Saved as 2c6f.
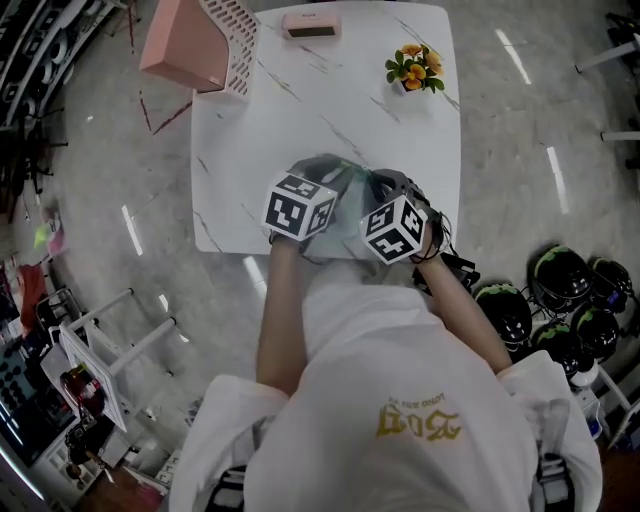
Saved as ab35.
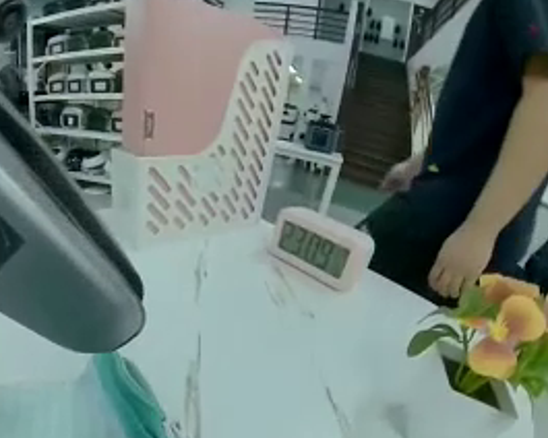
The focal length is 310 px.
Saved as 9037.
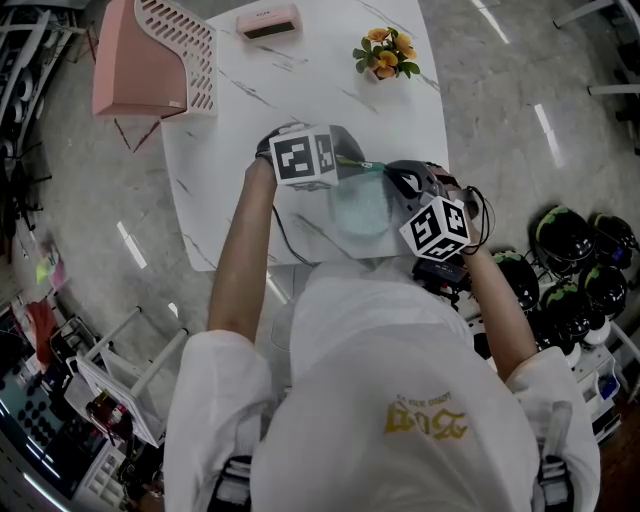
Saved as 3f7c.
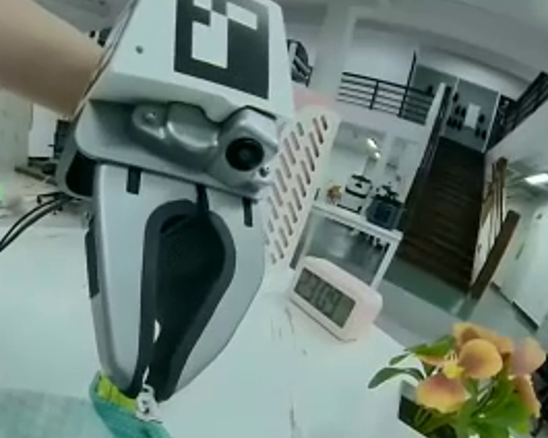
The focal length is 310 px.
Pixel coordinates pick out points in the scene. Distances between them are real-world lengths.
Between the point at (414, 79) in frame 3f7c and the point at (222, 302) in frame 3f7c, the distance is 532.0 centimeters.
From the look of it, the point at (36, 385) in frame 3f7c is 16.1 centimeters from the camera.
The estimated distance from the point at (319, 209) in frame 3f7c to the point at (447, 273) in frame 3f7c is 269.1 centimeters.
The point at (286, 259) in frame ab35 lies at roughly 47.4 centimeters from the camera.
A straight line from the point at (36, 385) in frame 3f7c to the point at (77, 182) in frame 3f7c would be 15.8 centimeters long.
